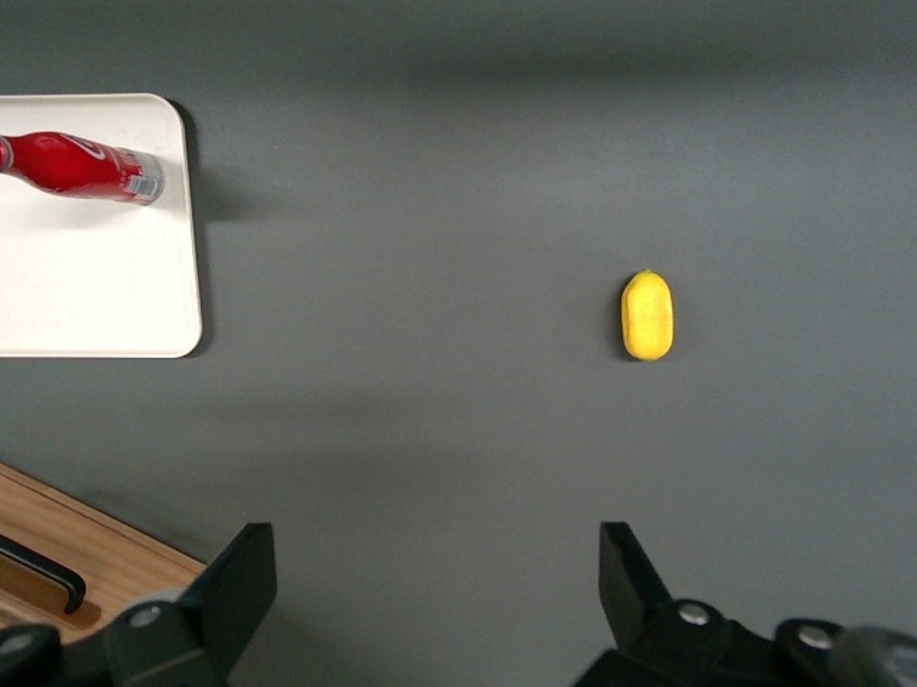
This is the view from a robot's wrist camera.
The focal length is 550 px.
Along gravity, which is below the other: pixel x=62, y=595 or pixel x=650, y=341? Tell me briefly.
The one that's lower is pixel x=650, y=341.
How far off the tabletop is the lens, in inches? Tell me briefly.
The lens's height over the tabletop is 22.5 inches.
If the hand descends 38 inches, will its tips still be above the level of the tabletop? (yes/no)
No
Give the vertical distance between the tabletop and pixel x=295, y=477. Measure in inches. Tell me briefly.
Measured up from the tabletop, pixel x=295, y=477 is at 0.0 inches.
